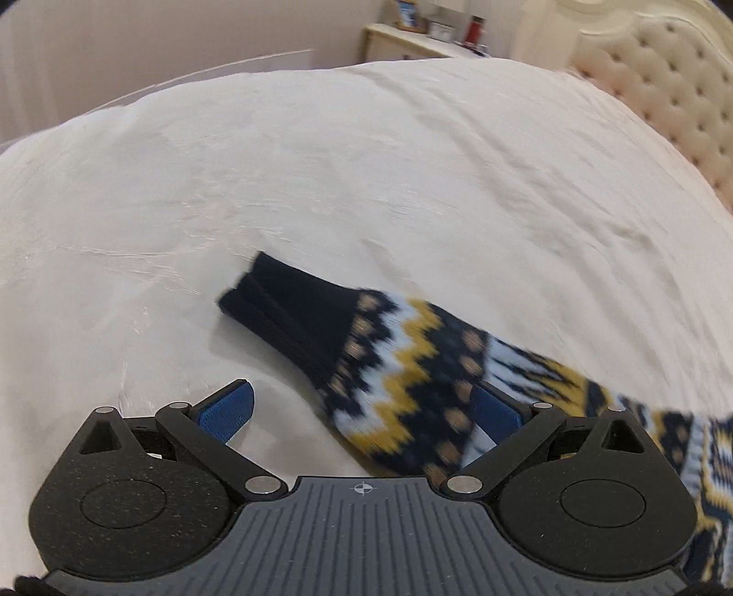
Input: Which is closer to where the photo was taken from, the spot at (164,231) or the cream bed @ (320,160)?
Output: The spot at (164,231)
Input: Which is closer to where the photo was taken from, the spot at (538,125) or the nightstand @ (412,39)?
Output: The spot at (538,125)
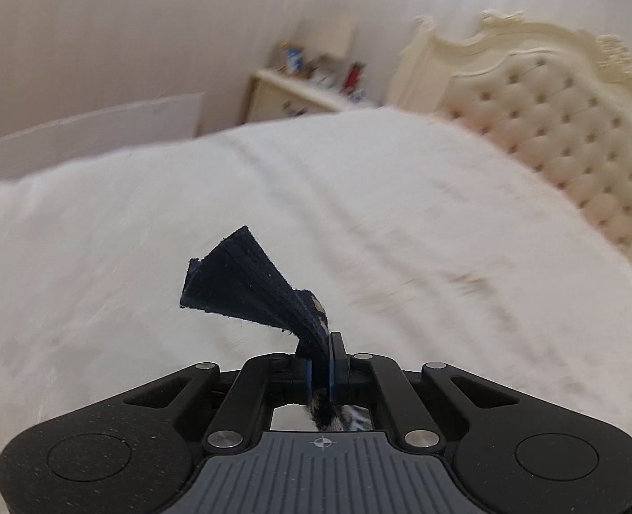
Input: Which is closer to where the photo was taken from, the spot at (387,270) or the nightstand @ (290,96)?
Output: The spot at (387,270)
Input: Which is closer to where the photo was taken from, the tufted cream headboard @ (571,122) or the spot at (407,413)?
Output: The spot at (407,413)
